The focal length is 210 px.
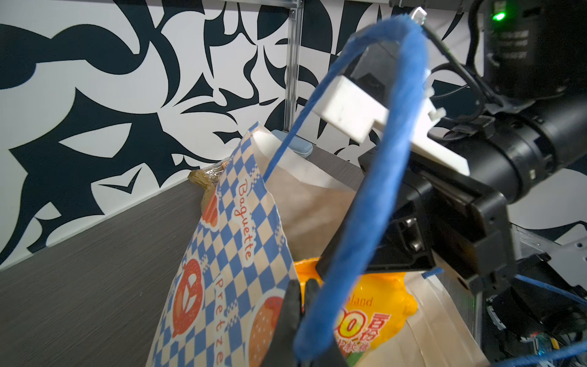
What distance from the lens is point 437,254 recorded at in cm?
13.6

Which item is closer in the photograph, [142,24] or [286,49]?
[142,24]

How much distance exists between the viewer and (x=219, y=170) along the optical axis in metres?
0.537

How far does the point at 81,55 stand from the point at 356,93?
521 millimetres

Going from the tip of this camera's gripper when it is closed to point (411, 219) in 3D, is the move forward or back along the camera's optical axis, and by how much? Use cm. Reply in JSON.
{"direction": "forward", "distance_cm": 3.3}

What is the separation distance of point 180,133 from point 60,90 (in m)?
0.221

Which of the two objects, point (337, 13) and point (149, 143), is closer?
point (149, 143)

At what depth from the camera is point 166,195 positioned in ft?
1.739

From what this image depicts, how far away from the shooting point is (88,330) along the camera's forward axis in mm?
312

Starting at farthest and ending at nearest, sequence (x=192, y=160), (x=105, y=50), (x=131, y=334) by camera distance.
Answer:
(x=192, y=160)
(x=105, y=50)
(x=131, y=334)

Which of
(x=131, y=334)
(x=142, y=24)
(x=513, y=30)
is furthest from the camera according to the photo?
(x=142, y=24)

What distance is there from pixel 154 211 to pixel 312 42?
0.677 metres

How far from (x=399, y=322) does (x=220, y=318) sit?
0.149 metres

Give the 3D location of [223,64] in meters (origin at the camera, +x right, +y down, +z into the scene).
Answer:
(-0.220, -0.292, 0.580)

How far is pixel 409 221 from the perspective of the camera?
0.128 meters

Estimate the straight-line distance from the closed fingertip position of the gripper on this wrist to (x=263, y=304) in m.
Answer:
0.026

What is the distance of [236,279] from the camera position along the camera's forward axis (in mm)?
134

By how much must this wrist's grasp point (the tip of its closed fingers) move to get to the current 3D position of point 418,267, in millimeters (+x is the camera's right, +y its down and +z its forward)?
(82, 9, 49)

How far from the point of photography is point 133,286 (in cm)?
36.4

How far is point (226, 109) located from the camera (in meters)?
0.645

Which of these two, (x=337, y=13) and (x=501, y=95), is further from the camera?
(x=337, y=13)

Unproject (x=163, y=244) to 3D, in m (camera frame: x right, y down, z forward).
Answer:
(-0.289, 0.135, 0.429)

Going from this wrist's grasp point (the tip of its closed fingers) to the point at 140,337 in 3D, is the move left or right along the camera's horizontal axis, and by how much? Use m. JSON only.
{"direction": "left", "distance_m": 0.243}

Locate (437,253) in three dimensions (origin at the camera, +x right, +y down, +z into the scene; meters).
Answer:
(0.090, 0.049, 0.136)

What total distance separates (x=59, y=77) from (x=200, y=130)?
0.911ft

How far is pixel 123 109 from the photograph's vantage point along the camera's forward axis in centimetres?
43.9

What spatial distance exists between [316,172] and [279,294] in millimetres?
151
